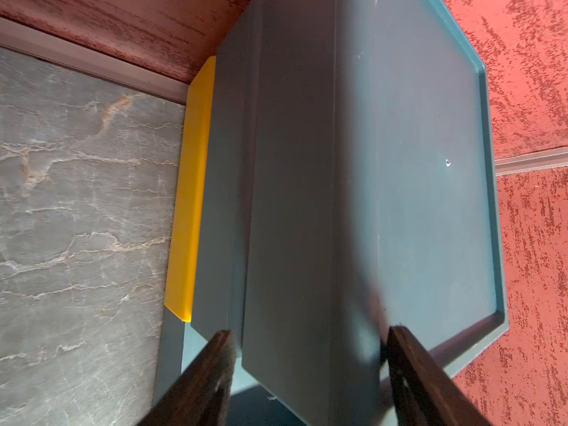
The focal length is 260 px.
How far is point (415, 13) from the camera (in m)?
0.14
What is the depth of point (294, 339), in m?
0.10
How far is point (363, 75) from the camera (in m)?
0.10
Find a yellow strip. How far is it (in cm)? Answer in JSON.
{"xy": [192, 162], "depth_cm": 21.8}
